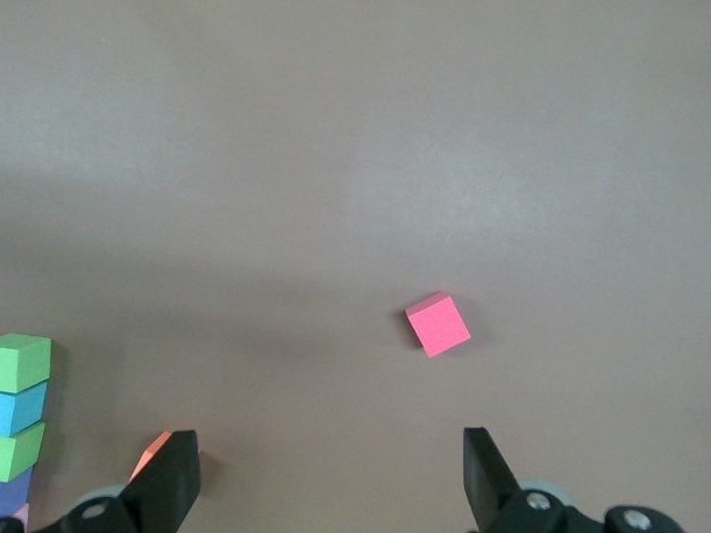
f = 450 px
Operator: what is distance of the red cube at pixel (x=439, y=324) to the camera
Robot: Roughly 56.4 cm.
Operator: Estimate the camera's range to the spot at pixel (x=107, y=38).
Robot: Roughly 61.5 cm.
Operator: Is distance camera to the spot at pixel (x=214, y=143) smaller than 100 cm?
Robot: Yes.
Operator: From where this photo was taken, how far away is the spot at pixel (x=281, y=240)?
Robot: Roughly 62.6 cm.
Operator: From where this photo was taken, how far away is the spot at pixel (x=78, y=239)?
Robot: Roughly 64.3 cm.
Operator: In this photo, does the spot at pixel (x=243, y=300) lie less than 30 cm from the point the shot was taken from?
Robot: No.
